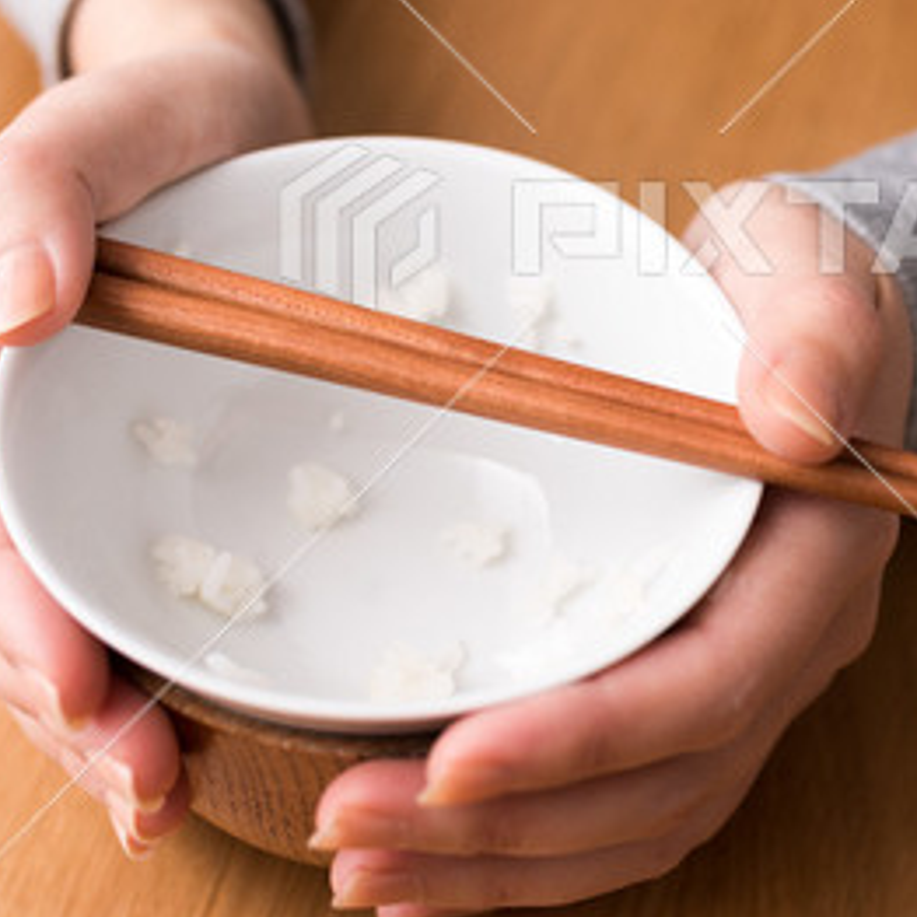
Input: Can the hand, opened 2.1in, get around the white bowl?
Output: no
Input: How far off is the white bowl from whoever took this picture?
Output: approximately 15.9in
